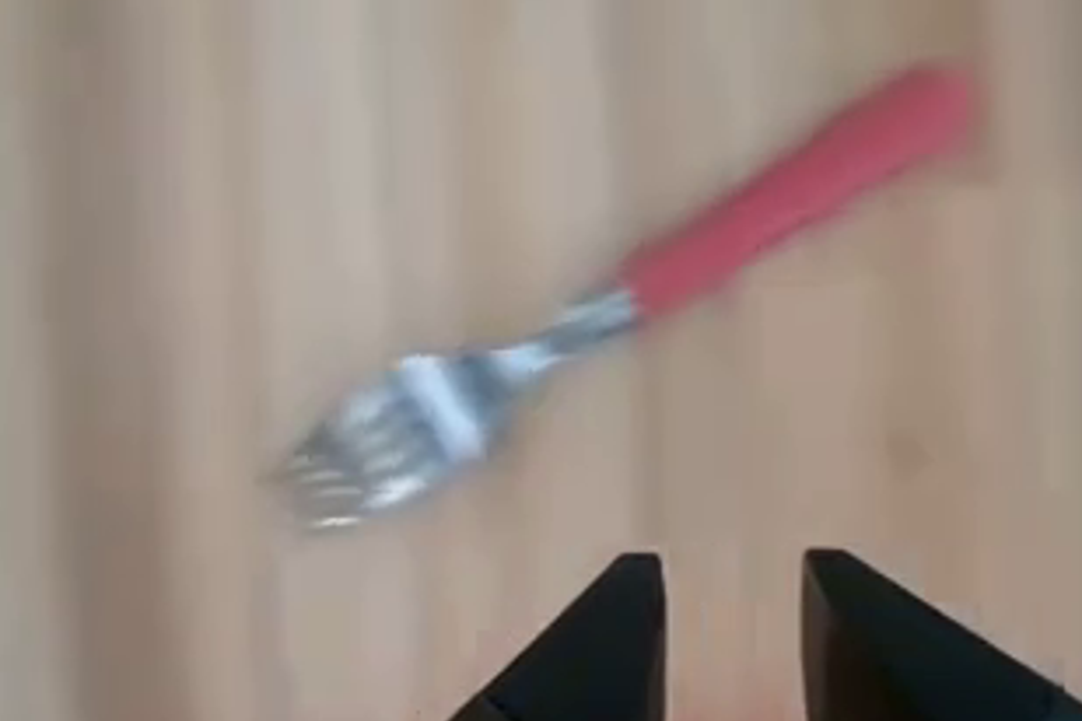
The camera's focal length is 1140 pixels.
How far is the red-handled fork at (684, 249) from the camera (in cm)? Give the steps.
Real span ~ 19.2 cm
Endpoints: (299, 502), (955, 72)
Span in the image = sqrt((955 - 299)**2 + (502 - 72)**2) = 784 px
Depth = focal length * real span / span in the image = 1140 * 19.2 / 784 = 27.9 cm
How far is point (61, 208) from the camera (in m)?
0.278
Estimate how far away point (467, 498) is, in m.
0.281
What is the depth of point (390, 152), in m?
0.278
